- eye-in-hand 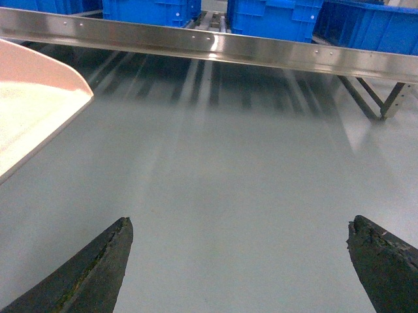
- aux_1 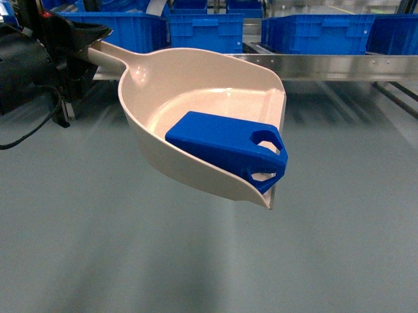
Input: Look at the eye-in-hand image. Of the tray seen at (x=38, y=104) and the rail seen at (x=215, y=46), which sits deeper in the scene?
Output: the rail
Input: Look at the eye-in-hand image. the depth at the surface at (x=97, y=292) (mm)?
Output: about 75 millimetres
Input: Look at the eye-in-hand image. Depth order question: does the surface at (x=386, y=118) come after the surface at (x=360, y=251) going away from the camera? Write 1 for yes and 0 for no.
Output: 1
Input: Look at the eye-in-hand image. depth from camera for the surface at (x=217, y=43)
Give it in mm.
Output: about 989 millimetres
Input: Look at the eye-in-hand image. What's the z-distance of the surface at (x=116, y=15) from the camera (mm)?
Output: about 1031 millimetres
